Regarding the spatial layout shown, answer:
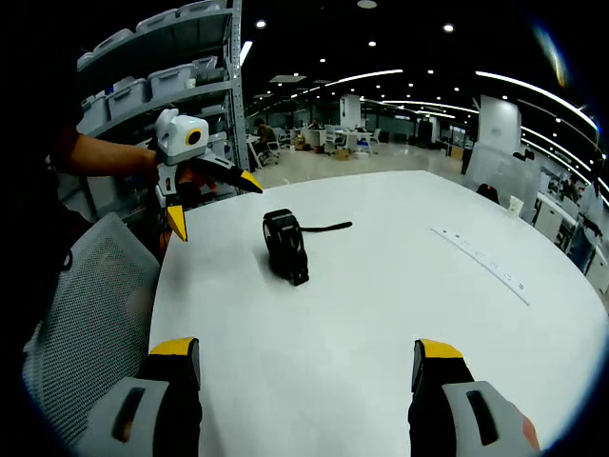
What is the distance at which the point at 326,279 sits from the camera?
29.3cm

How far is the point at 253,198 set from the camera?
587 mm

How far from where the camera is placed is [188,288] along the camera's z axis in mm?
281

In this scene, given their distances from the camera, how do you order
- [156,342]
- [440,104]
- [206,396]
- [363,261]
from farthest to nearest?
[440,104] > [363,261] > [156,342] > [206,396]

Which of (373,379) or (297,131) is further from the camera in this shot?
(297,131)

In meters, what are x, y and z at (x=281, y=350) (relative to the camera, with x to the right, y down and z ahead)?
(-0.029, 0.119, 0.200)

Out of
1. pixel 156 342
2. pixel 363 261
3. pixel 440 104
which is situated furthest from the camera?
pixel 440 104

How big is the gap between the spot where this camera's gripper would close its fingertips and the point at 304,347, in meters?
0.095

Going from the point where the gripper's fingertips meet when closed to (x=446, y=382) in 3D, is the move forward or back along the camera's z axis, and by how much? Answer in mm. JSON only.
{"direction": "back", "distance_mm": 72}

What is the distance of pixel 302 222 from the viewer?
0.441 meters

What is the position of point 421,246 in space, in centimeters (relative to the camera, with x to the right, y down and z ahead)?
(22.2, 0.5, 35.0)

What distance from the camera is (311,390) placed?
0.525 feet

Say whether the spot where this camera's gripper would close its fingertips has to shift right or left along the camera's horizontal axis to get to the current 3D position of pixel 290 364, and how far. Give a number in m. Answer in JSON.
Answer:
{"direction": "left", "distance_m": 0.022}

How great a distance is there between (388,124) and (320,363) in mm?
6644

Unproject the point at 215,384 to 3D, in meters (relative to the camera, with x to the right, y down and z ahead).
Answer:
(-0.098, 0.150, 0.159)

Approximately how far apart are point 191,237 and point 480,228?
0.745 meters

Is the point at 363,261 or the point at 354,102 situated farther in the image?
the point at 354,102

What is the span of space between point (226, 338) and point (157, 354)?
0.503ft

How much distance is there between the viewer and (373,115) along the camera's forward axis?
16.540ft

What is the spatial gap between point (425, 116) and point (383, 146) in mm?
2060

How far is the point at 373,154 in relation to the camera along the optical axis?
4376 mm

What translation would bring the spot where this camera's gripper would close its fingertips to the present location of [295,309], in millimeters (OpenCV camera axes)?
(-19, 23, 123)

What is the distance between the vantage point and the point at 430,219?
17.37 inches

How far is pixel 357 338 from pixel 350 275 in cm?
10.7

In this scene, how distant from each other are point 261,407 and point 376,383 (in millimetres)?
117

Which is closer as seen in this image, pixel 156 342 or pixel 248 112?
pixel 156 342

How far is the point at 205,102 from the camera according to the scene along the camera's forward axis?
3.161 ft
